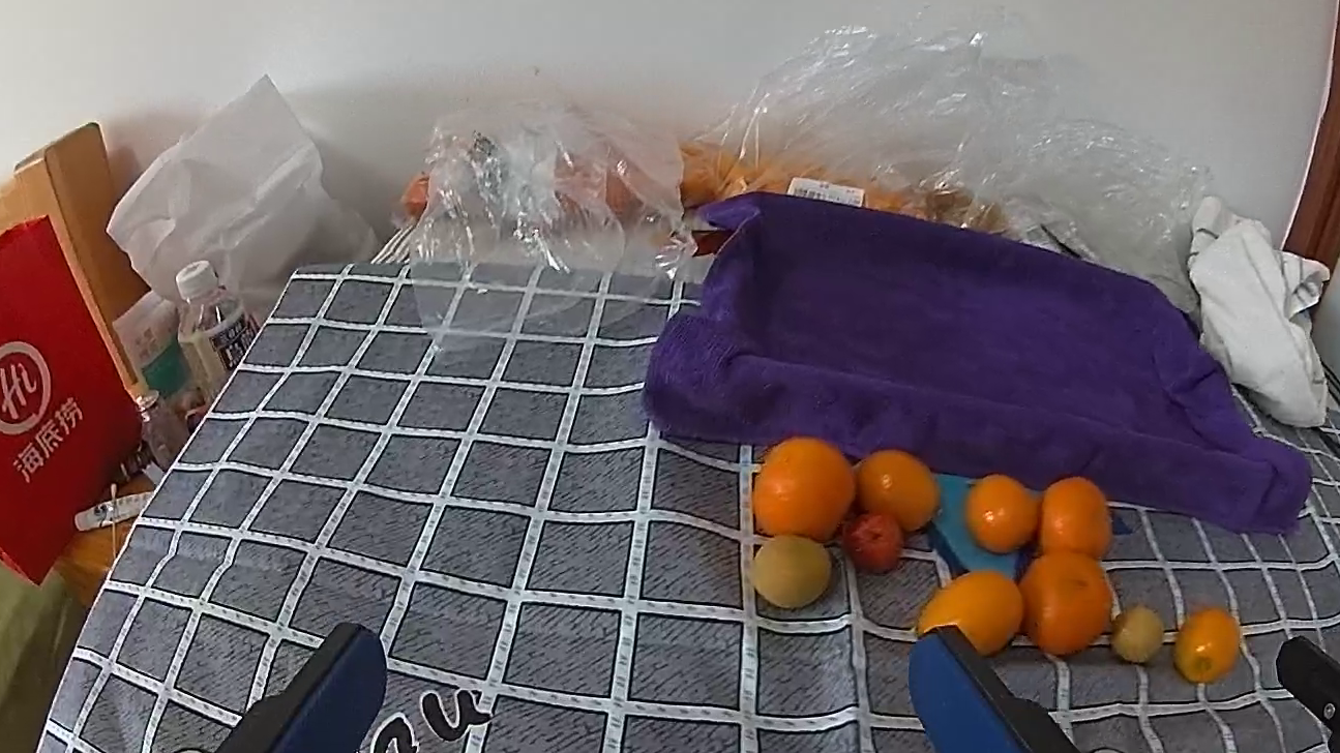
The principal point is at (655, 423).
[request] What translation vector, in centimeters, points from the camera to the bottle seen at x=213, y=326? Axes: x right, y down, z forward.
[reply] [-31.1, -8.8, 37.2]
